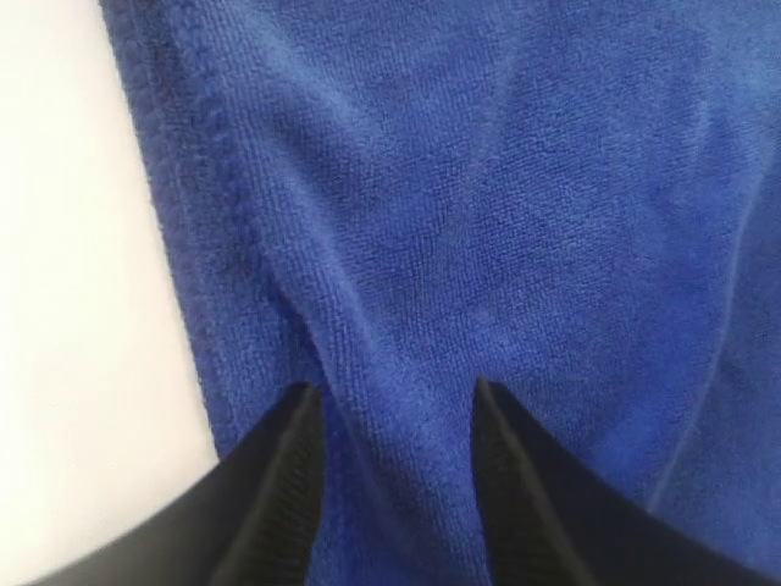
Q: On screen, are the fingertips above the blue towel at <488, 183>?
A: No.
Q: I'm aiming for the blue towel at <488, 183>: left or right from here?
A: Right for the blue towel at <488, 183>.
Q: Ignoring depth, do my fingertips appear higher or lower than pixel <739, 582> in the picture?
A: The fingertips are higher in the picture.
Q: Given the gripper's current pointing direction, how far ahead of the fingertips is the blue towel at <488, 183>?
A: Estimated 44 millimetres.
